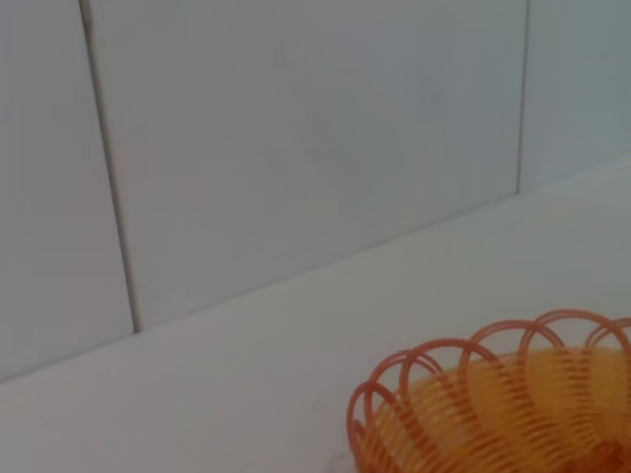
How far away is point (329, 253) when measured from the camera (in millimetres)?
535

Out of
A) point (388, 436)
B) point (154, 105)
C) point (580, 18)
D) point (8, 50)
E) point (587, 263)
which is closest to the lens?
point (388, 436)

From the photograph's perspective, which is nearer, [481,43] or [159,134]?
[159,134]

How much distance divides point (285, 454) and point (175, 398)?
79mm

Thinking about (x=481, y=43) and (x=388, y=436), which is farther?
(x=481, y=43)

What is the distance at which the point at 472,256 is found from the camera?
0.540 meters

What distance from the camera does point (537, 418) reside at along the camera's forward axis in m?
0.318

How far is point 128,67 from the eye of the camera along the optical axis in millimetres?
401

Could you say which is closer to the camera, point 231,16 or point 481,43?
point 231,16

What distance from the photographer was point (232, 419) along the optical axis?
0.358m

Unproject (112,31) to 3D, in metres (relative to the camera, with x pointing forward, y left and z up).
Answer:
(0.391, 0.106, 0.107)

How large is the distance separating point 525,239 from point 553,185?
155 millimetres

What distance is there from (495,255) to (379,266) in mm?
88

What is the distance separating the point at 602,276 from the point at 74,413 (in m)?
0.345

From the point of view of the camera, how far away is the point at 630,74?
748mm

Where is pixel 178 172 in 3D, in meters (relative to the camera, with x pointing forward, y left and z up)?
(0.437, 0.081, 0.038)

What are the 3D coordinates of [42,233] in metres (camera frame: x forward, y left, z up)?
(0.394, 0.145, 0.001)

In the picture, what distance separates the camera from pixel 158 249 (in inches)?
17.35

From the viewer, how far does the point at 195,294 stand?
18.37 inches

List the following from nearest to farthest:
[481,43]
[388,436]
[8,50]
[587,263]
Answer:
[388,436] → [8,50] → [587,263] → [481,43]

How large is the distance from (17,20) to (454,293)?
0.300 metres

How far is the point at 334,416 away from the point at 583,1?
489 mm

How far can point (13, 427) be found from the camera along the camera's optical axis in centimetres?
36.4
